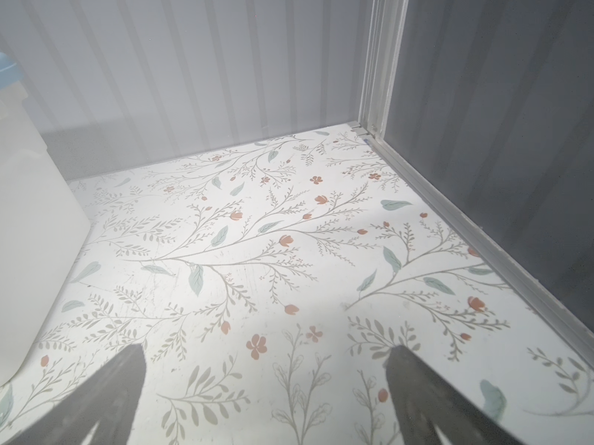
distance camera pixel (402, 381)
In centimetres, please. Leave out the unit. 9.3
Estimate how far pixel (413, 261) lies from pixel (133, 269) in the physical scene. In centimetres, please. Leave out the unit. 27.9
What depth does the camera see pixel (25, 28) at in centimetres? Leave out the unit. 28.2
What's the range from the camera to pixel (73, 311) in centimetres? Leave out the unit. 21.5
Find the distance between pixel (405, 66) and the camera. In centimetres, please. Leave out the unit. 39.6
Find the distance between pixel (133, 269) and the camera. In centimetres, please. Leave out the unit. 24.6
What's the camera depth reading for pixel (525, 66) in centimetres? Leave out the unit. 25.0
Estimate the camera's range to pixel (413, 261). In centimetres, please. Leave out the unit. 24.6
